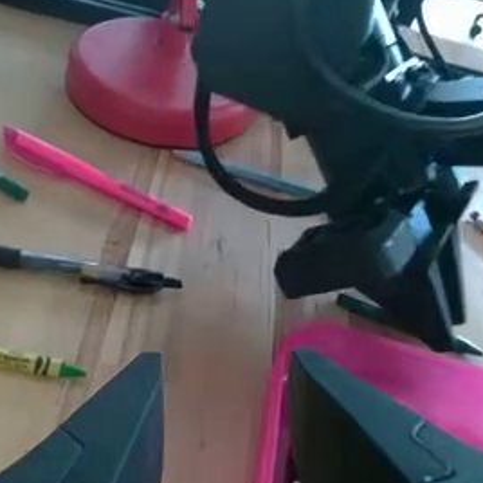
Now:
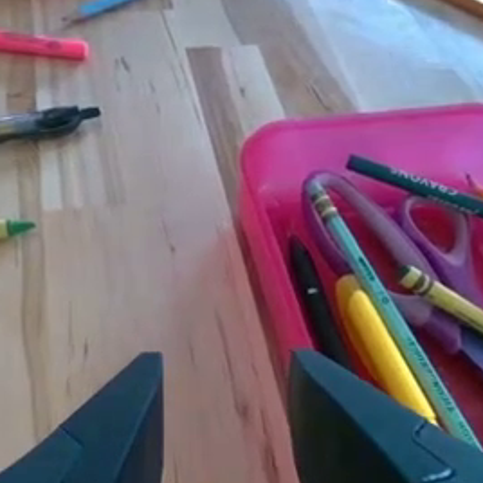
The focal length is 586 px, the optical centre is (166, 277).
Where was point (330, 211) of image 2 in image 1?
hidden
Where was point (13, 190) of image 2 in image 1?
[79, 333]
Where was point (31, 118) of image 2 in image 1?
[118, 270]
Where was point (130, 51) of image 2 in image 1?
[229, 235]
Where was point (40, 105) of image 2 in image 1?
[131, 260]
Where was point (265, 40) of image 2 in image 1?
hidden
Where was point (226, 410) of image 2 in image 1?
out of view
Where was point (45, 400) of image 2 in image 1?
out of view
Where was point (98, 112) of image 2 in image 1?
[179, 285]
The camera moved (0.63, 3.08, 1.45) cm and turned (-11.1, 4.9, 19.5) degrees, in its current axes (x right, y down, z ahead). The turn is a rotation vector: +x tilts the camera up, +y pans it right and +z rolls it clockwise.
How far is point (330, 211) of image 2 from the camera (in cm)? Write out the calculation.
Match in image 1: hidden, so can't triangulate
Estimated depth: about 25.0 cm
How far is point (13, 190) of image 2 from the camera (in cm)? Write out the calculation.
Match in image 1: (79, 333)
Lens distortion: small
Corrected for the turn = (79, 333) rotated by (11.1, -4.9, -19.5) degrees = (33, 256)
Parallax in y = 256 - 190 = 66 px
Pixels from centre = 256 - 277 = -21 px
Depth = (focal length * move down - pixels from centre * move ahead) / parallax = (586 * 3.08 - (-21) * 1.45) / 66 = (1804.88 - (-30.45)) / 66 = 1835.33 / 66 = 27.8 cm
